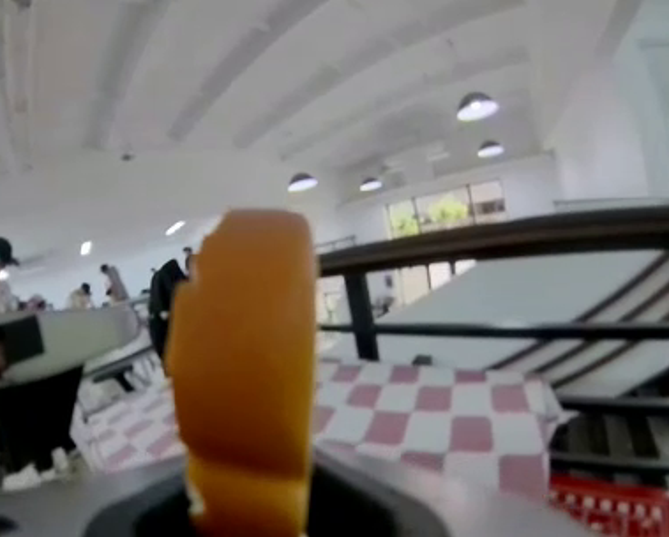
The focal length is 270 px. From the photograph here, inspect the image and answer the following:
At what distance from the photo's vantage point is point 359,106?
15.718ft

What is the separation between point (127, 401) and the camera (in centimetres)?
57.0

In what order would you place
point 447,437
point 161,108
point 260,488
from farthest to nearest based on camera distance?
point 161,108, point 447,437, point 260,488

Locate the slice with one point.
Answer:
[246, 377]

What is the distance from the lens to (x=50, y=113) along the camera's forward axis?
186.1 cm

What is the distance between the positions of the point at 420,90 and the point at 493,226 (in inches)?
194.93

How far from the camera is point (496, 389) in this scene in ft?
1.423

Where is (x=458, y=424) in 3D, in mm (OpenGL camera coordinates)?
(207, -233, -372)

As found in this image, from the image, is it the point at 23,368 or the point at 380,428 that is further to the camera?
the point at 380,428

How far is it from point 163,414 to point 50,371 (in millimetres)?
612

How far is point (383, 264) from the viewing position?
2.156 ft

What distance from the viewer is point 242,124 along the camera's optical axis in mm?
4568

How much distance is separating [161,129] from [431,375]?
16.524 feet

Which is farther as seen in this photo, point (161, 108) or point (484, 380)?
point (161, 108)

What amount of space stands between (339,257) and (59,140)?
438.4 centimetres

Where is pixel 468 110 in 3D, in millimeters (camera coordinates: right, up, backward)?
(1649, 1889, -3019)

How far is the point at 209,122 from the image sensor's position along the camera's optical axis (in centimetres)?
407.2

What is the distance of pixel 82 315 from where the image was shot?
8.8 centimetres
